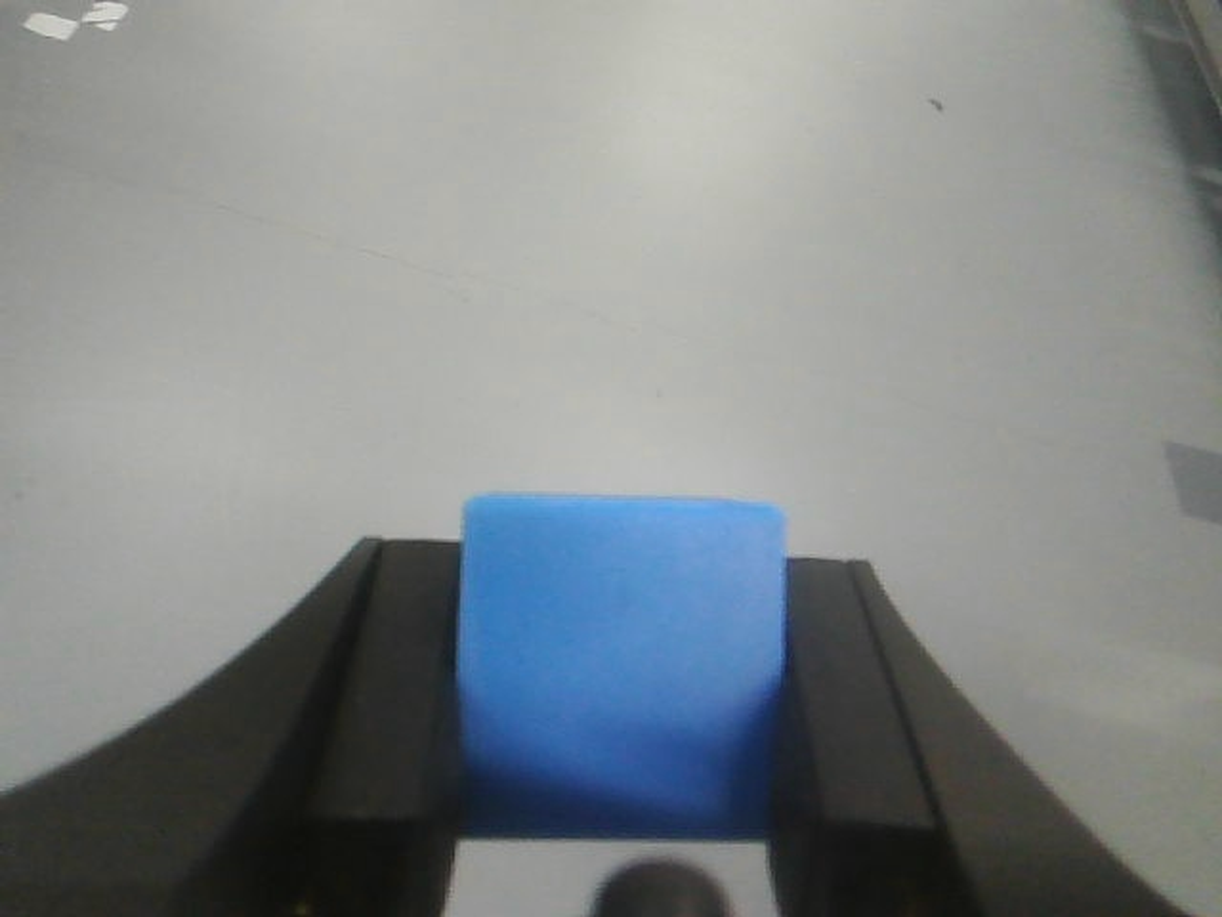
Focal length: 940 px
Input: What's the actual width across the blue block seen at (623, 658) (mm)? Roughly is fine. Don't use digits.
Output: thirty-three millimetres
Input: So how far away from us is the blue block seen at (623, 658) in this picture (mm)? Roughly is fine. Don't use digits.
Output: ninety-eight millimetres
